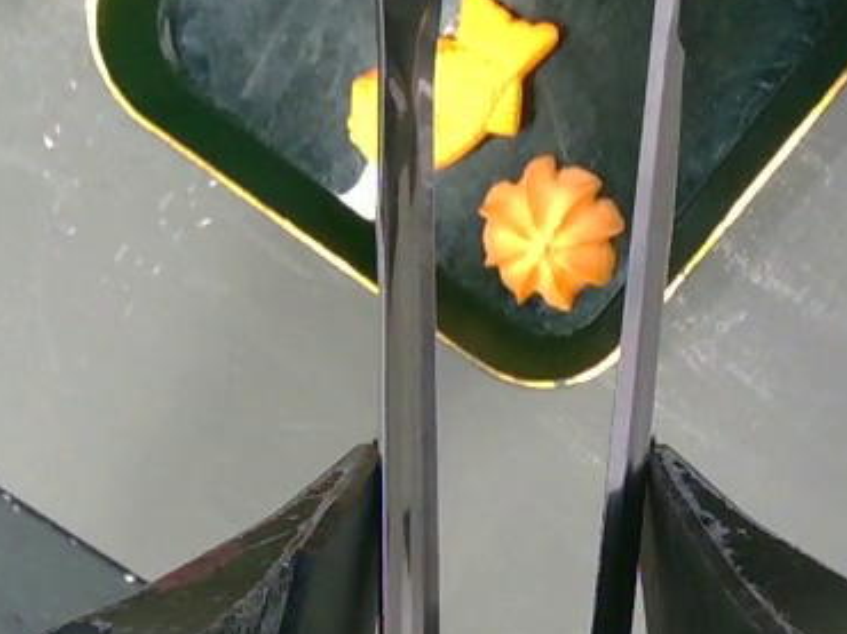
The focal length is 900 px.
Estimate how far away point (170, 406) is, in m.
0.317
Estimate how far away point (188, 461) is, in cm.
32.4
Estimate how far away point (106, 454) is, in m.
0.328
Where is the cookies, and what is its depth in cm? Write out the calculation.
Location: (552, 232)
Edge pixels: (495, 272), (608, 197)
Apparent size = sqrt((608 - 495)^2 + (272 - 197)^2) = 136 px
Physical size: about 4.0 cm
Distance from the camera = focal length * physical size / apparent size = 900 * 4.0 / 136 = 26.5 cm
